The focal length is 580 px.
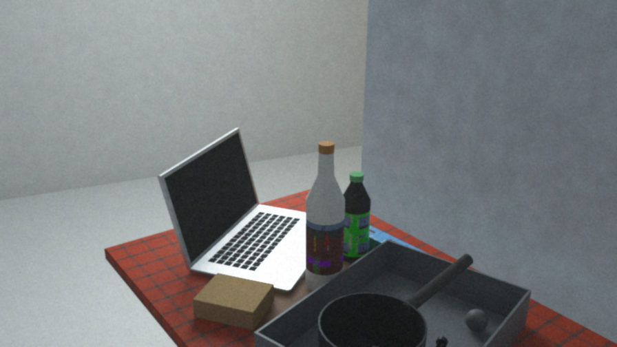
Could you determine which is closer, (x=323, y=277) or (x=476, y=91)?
(x=323, y=277)

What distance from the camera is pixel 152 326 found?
2.51 meters

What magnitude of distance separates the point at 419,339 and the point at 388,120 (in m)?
0.79

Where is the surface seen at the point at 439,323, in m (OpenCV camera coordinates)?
(0.240, 0.274, 1.069)

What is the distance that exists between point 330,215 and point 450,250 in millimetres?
560

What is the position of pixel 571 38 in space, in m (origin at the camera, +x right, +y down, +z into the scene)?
(0.516, -0.264, 1.144)

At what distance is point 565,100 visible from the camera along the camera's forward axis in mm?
1182

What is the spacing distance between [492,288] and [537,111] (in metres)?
0.40

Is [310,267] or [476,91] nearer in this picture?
[310,267]

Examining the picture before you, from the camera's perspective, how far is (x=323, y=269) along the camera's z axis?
3.749 ft

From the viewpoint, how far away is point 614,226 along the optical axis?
3.798 feet

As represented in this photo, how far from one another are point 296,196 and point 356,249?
1.246ft

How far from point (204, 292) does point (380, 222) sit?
1.739 feet

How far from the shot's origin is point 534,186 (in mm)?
1285

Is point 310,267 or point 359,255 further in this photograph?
point 359,255

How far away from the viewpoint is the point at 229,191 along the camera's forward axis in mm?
1389

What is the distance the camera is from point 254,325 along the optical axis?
104.9 centimetres

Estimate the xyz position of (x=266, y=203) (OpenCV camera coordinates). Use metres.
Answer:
(-0.113, 0.080, 1.554)

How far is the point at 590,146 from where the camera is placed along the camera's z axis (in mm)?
1162

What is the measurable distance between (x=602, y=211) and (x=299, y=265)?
0.62m

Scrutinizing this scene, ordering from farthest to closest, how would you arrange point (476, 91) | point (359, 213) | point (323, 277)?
point (476, 91)
point (359, 213)
point (323, 277)

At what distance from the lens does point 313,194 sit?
3.620ft

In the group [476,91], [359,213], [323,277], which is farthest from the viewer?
[476,91]
